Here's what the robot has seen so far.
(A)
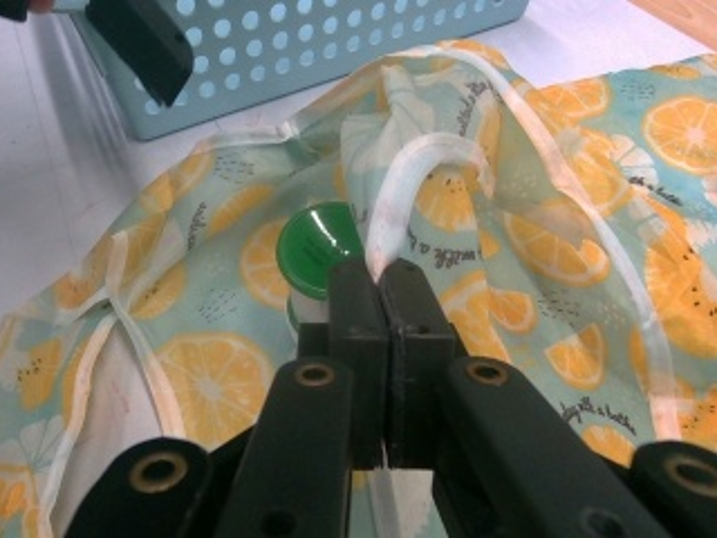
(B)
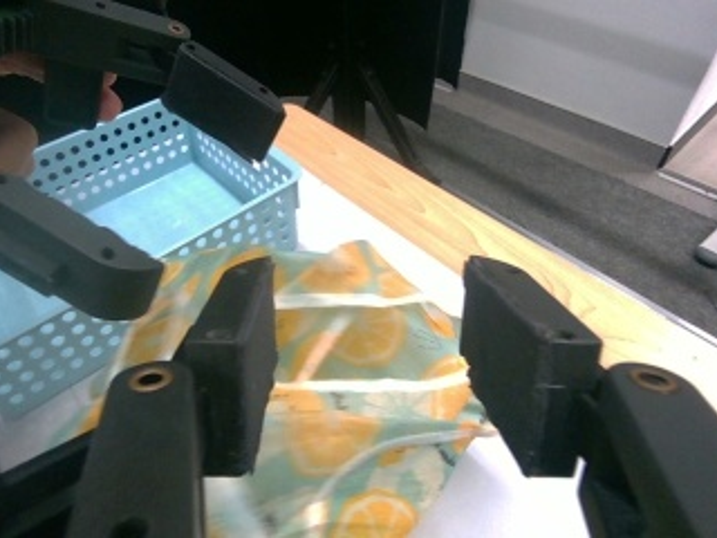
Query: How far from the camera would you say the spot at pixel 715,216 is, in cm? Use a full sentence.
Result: The photo places the spot at pixel 715,216 at a depth of 139.8 cm.
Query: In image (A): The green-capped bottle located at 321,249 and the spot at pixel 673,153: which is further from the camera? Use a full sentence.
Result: In terms of distance to the camera, between the green-capped bottle located at 321,249 and the spot at pixel 673,153 the larger belongs to the spot at pixel 673,153.
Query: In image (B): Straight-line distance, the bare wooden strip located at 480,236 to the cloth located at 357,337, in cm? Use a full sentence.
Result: The Euclidean distance from the bare wooden strip located at 480,236 to the cloth located at 357,337 measures 25.9 cm.
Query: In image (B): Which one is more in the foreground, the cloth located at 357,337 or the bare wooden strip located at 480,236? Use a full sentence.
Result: Looking at the cloth located at 357,337 and the bare wooden strip located at 480,236, what sits nearer the lens is the cloth.
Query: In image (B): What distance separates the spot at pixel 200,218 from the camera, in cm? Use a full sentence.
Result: The scene depth at the spot at pixel 200,218 is 47.9 cm.
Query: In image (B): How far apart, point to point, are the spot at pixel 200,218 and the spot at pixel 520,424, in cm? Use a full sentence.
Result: The spot at pixel 200,218 and the spot at pixel 520,424 are 44.6 cm apart.
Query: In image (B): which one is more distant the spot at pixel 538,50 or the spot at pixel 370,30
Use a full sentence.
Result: Comparing the spot at pixel 370,30 and the spot at pixel 538,50, the more distant object is the spot at pixel 538,50.
